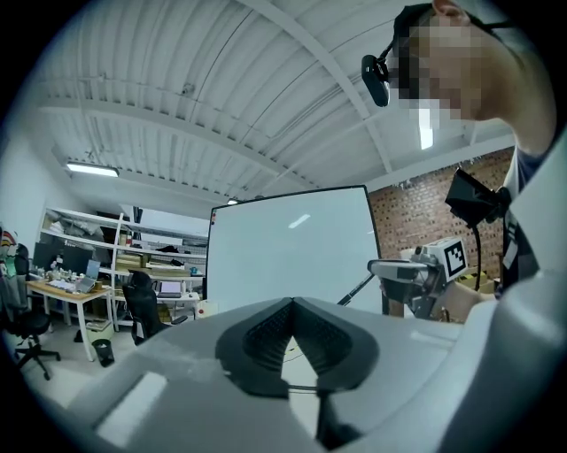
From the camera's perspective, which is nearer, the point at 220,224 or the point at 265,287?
the point at 265,287

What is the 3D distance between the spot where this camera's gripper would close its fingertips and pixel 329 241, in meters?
0.68

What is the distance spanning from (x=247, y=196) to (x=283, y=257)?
2546 mm

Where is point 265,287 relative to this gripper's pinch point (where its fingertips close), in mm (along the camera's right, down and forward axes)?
(-136, 300, 658)

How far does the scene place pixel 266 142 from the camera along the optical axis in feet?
5.51

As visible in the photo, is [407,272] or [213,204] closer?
[407,272]

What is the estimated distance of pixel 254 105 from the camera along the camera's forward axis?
3.770 ft

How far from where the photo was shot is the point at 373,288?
0.61 metres

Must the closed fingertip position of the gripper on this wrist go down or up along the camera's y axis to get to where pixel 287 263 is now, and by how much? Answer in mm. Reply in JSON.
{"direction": "down", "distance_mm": 149}

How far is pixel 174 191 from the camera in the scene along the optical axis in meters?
2.23

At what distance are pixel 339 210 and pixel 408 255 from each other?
1.68 m

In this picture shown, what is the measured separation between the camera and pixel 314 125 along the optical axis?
1418 mm

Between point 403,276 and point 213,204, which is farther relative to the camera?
point 213,204

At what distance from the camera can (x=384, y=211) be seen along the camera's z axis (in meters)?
1.98

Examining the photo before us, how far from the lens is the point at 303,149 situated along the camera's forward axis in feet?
5.99

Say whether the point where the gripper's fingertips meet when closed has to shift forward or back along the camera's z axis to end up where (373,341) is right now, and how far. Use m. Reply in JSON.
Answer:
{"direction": "back", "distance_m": 0.059}

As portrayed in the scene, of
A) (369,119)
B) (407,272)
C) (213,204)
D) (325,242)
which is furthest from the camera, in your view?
(213,204)

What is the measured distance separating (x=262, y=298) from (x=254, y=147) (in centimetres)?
191.4

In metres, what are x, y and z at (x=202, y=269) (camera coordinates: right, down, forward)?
(-1.978, 0.957, 2.791)

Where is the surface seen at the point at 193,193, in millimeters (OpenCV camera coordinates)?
(-1974, -760, 2473)

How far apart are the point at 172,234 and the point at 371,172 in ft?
13.30

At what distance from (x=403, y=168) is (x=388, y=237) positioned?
1.24 m

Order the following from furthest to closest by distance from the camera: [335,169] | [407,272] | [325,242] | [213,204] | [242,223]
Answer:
[213,204], [335,169], [242,223], [325,242], [407,272]

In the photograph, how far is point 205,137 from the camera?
1.31 meters

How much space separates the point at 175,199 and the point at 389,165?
14.271ft

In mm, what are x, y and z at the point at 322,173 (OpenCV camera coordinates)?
(689, -1047, 2390)

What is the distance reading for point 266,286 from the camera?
76.7 cm
